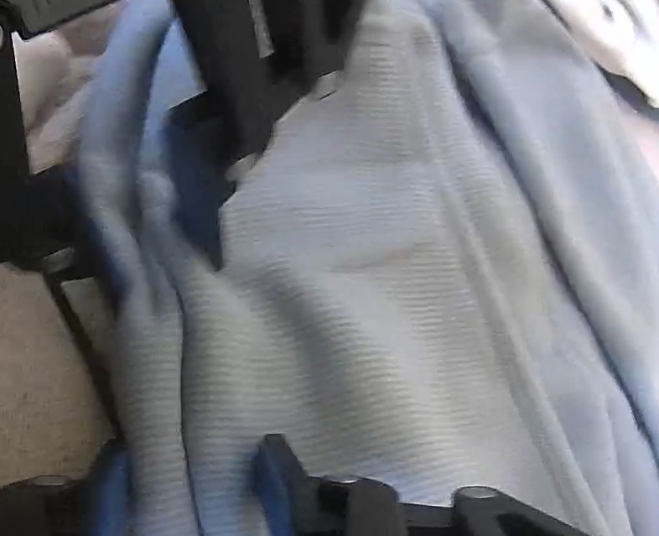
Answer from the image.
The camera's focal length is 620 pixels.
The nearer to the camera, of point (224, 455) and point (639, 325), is point (224, 455).
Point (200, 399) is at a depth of 13.9 centimetres.
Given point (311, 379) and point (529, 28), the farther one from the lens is point (529, 28).
